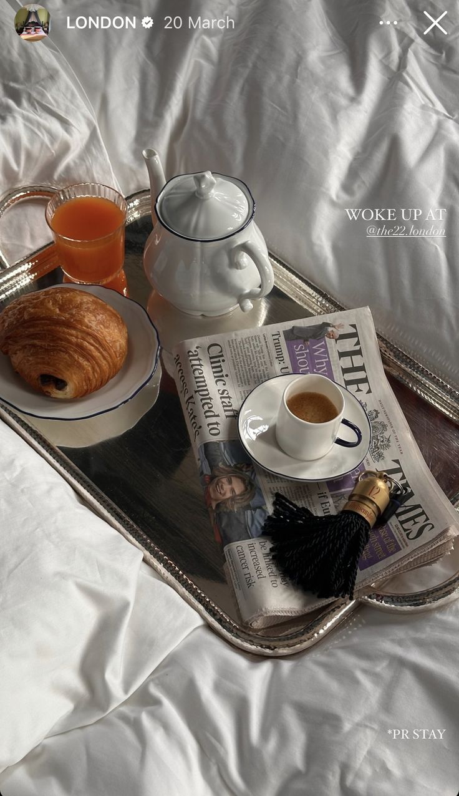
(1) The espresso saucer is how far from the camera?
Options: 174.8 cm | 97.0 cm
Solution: 97.0 cm
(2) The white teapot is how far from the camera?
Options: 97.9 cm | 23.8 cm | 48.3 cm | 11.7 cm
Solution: 97.9 cm
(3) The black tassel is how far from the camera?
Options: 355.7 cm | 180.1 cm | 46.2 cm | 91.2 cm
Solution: 91.2 cm
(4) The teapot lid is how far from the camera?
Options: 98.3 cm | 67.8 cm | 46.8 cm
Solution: 98.3 cm
